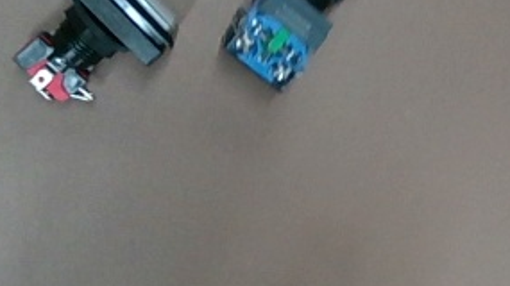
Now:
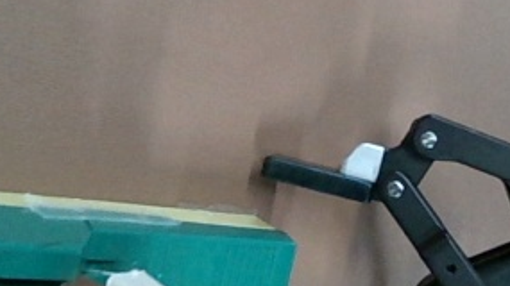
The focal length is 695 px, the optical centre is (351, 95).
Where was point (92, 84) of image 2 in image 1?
out of view
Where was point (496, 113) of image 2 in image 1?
out of view
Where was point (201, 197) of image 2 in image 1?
out of view
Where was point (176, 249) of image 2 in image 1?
out of view
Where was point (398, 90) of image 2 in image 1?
out of view
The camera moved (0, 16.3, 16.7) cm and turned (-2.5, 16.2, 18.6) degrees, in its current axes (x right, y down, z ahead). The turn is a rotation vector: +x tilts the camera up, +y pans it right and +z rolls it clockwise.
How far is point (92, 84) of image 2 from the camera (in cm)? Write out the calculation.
Same point in image 1: out of view, so can't triangulate
Estimated depth ≈ 20.8 cm
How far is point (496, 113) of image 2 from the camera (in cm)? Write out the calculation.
Same point in image 1: out of view, so can't triangulate
Estimated depth ≈ 31.3 cm
